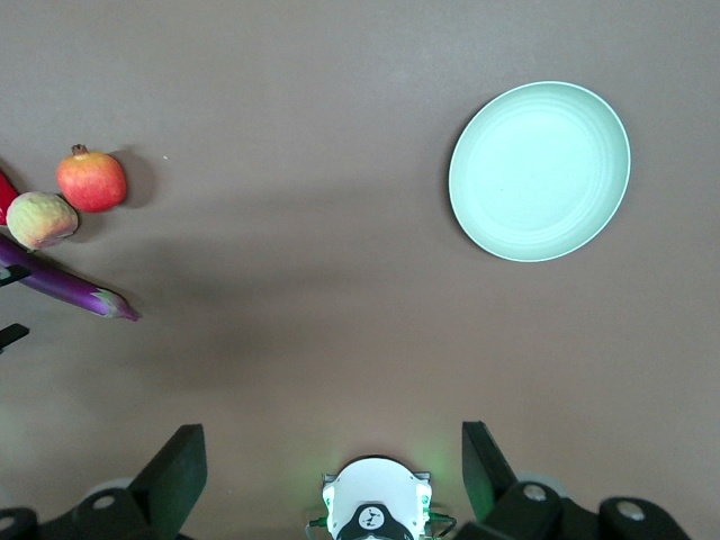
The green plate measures 227 mm across.
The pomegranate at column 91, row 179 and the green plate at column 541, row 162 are 573 mm apart.
